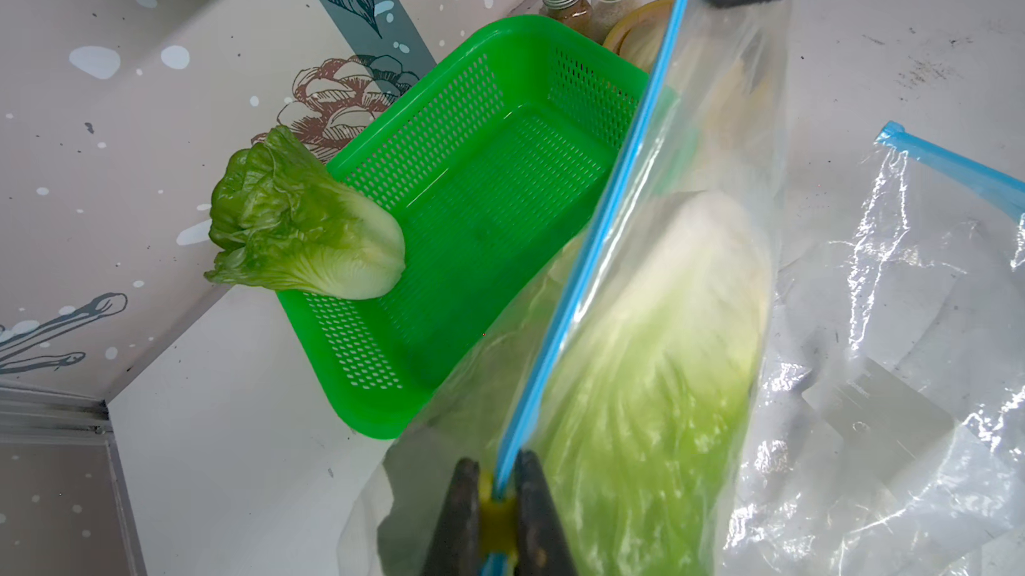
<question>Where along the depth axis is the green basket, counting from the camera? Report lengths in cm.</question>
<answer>50.7</answer>
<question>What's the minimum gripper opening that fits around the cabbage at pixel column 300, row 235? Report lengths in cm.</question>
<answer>10.9</answer>
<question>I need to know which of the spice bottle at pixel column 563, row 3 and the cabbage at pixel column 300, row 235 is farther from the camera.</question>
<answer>spice bottle</answer>
